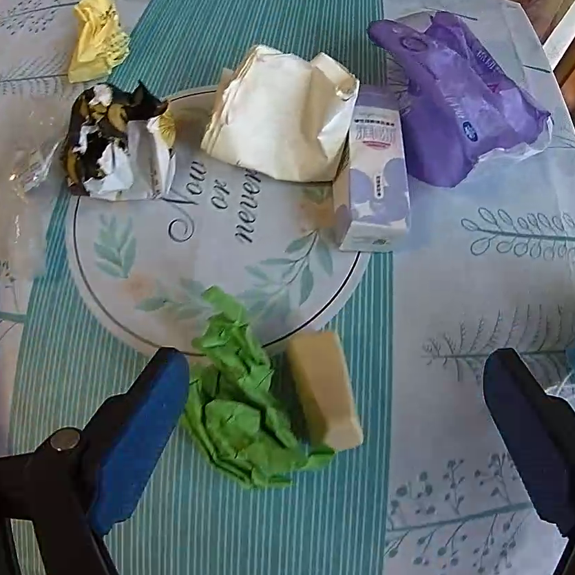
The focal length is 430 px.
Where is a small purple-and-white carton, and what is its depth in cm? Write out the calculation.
Location: (378, 169)
Edges: (341, 169), (405, 169)
Apparent span = 405 − 341 = 64 px
Real span ≈ 3.8 cm
Distance from the camera = focal length × real span / apparent span = 430 × 3.8 / 64 = 25.5 cm
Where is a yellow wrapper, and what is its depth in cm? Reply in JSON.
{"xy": [99, 34], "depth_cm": 26.5}
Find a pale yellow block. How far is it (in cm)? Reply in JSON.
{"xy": [326, 389], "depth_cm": 18.4}
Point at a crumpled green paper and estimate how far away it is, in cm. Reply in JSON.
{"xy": [244, 403], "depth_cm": 18.3}
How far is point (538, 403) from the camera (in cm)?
8.6
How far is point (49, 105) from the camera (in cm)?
27.9
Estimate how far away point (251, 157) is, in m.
0.246
